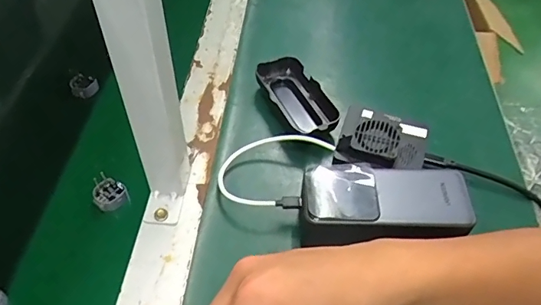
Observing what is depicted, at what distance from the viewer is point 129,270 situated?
35.8 centimetres

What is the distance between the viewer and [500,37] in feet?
4.09

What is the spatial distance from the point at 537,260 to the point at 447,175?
0.314ft

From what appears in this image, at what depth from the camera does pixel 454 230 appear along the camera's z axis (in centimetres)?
33.4

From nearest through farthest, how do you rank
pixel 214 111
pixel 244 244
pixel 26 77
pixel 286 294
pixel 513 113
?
1. pixel 286 294
2. pixel 244 244
3. pixel 214 111
4. pixel 26 77
5. pixel 513 113

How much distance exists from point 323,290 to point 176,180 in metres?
0.18

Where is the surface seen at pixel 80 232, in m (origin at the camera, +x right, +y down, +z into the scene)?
(-0.169, 0.071, 0.401)

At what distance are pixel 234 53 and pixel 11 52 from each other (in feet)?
1.55

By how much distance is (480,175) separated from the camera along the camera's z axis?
41.1cm

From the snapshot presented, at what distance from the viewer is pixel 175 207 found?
1.290ft

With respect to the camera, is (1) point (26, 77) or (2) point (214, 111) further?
(1) point (26, 77)

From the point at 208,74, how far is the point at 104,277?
0.773 ft

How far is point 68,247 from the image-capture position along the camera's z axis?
0.39 meters

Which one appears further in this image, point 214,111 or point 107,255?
point 214,111

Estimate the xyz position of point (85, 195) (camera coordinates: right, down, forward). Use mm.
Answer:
(-168, 39, 408)

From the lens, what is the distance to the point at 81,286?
391mm

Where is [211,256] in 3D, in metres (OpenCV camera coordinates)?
(-0.048, 0.085, 0.369)

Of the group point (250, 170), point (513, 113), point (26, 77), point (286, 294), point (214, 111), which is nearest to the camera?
point (286, 294)

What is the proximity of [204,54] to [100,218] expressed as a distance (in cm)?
22.3

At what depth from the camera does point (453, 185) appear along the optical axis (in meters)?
0.35

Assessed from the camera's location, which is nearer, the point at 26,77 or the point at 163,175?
the point at 163,175

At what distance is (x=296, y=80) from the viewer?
1.595 feet

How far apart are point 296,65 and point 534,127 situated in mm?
765
